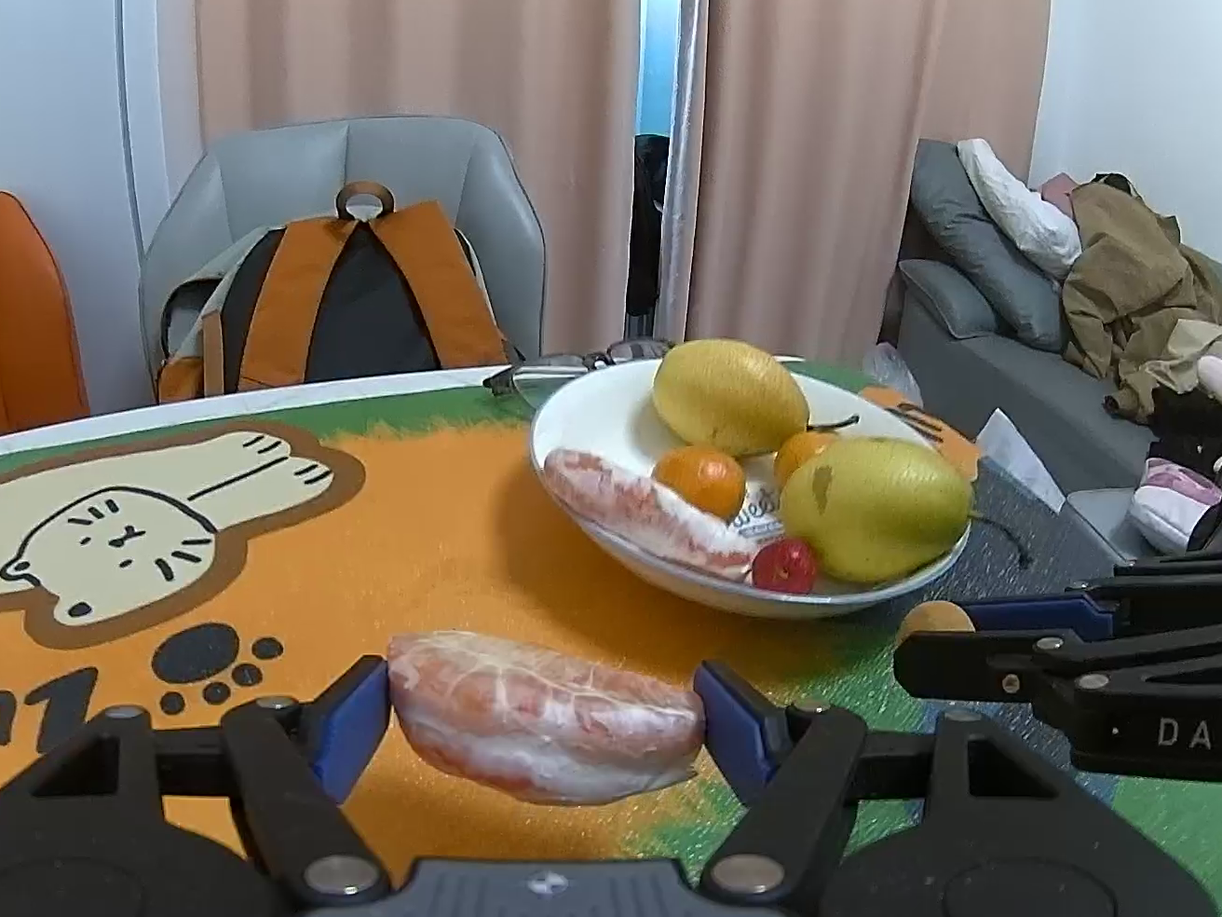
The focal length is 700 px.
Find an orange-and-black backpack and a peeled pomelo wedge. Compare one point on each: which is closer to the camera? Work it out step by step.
Orange-and-black backpack: pixel (358, 306), depth ≈ 64.6 cm
Peeled pomelo wedge: pixel (544, 725), depth ≈ 12.8 cm
Compare the depths: 12.8 < 64.6
Closer: peeled pomelo wedge
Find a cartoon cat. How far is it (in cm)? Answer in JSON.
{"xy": [88, 529], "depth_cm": 30.0}
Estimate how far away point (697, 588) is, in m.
0.238
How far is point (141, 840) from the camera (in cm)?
5.6
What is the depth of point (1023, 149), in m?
1.733
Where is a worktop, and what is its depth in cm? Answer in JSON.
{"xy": [414, 557], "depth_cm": 29.7}
